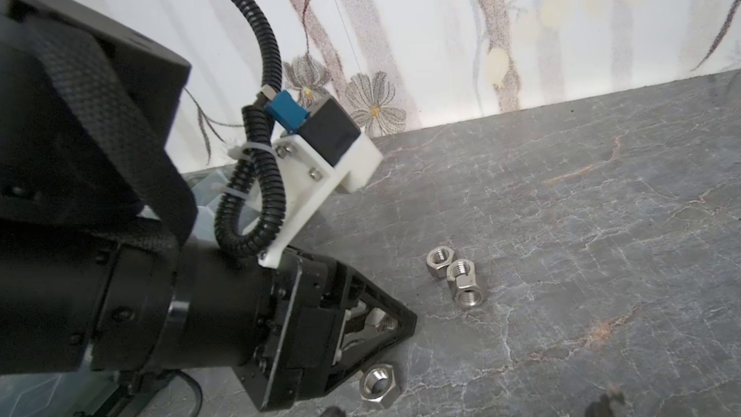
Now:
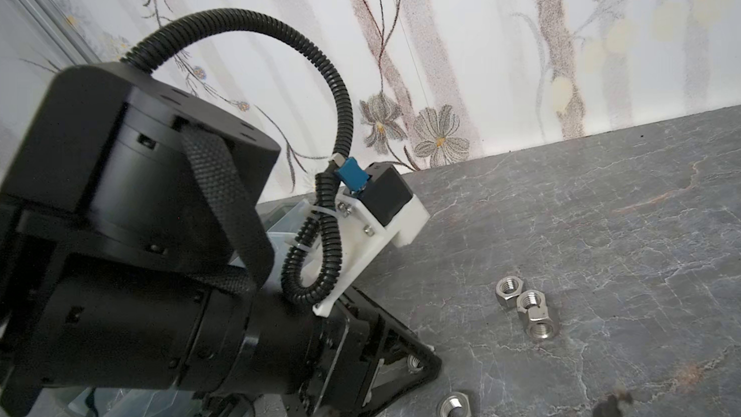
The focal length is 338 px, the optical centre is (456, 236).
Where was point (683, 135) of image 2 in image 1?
[608, 111]
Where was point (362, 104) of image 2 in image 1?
[287, 66]
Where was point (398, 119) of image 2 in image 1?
[328, 85]
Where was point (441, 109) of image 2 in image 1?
[375, 76]
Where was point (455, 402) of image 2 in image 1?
[379, 374]
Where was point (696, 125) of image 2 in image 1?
[620, 102]
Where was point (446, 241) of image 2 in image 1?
[379, 214]
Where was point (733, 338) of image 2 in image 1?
[640, 295]
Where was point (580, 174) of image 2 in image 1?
[514, 146]
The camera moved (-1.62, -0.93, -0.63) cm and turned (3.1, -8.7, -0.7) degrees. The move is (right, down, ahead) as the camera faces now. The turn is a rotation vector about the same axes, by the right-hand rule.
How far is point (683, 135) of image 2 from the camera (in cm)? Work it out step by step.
Same point in image 1: (608, 111)
Lens distortion: small, but non-square pixels can throw off triangulation
Depth by eye ≈ 41.4 cm
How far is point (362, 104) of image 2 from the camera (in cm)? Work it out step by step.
Same point in image 1: (287, 66)
Lens distortion: small, but non-square pixels can throw off triangulation
Depth by eye ≈ 57.1 cm
